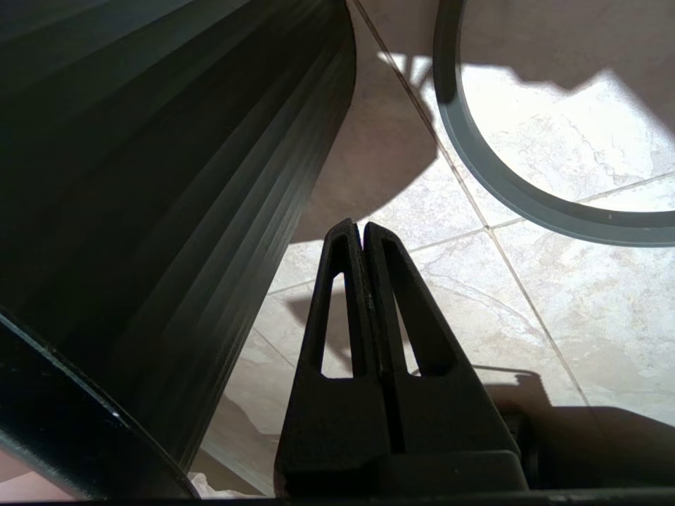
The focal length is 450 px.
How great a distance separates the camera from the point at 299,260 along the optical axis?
441 millimetres

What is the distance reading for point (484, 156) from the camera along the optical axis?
307mm

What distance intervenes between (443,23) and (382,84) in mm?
54

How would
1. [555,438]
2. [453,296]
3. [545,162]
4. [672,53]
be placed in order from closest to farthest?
[672,53], [545,162], [453,296], [555,438]

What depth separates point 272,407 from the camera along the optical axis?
2.209ft

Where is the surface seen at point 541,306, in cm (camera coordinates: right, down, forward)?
(17.5, 4.6, 39.1)

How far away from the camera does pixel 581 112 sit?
27.6cm

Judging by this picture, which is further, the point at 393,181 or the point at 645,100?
the point at 393,181

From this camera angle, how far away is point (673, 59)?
245 millimetres

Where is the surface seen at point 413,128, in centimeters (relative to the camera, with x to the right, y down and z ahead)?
(5.3, -8.6, 31.5)

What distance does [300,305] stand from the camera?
494 mm

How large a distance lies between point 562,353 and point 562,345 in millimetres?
12

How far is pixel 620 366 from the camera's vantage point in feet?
1.349

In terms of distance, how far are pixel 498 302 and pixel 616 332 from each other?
9.8 centimetres

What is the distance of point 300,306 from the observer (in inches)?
19.43

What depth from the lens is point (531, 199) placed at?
316mm

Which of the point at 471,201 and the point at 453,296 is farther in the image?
the point at 453,296

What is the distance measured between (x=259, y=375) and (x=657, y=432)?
457mm

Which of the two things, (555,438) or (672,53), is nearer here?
(672,53)

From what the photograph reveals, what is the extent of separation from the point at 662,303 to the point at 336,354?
13.12 inches

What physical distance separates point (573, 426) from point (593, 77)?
1.259ft

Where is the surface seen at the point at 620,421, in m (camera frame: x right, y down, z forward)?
(0.288, 0.171, 0.464)

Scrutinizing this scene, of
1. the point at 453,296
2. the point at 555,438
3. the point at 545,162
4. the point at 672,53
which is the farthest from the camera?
the point at 555,438
